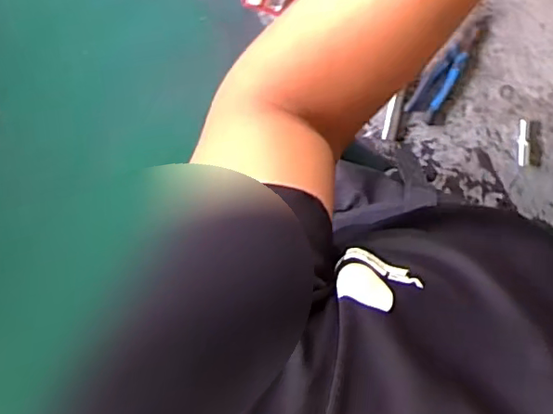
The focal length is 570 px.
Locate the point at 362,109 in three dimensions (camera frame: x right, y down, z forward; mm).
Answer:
(58, -66, 376)

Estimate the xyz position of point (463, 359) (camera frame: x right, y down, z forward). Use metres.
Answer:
(0.079, 0.064, 0.238)

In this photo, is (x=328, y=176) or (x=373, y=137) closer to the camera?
(x=328, y=176)

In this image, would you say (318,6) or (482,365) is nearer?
(482,365)

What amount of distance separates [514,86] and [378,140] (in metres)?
0.251

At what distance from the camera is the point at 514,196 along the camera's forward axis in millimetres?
984

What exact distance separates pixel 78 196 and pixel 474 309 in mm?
1848

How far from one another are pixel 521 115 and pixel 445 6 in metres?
0.701

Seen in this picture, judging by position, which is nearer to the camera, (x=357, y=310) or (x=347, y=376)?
(x=347, y=376)

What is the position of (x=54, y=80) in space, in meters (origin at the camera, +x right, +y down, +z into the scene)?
(-0.651, -0.380, 1.730)

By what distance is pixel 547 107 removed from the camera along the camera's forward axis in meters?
0.931

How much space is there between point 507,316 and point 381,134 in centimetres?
70.3

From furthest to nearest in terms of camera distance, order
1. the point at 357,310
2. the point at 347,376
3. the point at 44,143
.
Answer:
the point at 44,143 → the point at 357,310 → the point at 347,376

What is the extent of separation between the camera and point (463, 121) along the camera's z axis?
0.952m

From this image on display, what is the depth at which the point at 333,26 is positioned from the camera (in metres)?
0.334

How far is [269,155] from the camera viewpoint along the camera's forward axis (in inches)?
13.96

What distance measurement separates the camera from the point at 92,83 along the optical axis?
1799mm

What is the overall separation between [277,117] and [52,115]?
160.7 centimetres

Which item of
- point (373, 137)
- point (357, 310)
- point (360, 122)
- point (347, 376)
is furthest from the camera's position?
point (373, 137)

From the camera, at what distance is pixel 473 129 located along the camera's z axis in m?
0.954

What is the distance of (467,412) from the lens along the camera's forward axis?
0.218 meters

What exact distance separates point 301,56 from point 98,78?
1.605 metres

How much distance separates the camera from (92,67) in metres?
1.768
